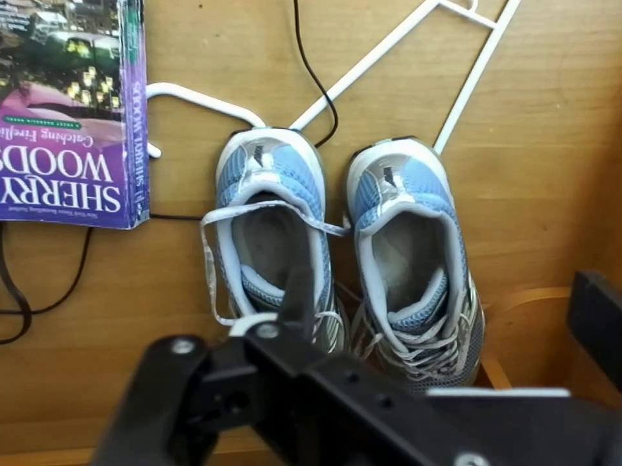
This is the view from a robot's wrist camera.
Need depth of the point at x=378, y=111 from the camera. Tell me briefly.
Estimated at 37.6 cm.
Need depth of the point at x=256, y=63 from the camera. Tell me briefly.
Estimated at 35.8 cm.
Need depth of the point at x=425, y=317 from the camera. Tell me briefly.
Estimated at 32.8 cm.
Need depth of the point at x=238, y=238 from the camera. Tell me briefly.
Estimated at 33.3 cm.
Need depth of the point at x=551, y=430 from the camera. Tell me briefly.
Estimated at 8.3 cm.
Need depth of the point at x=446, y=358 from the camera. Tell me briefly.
Estimated at 37.0 cm.
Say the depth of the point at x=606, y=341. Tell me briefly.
13.0 cm, roughly.
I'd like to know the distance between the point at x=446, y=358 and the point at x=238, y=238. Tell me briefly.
Best guess: 18.8 cm.
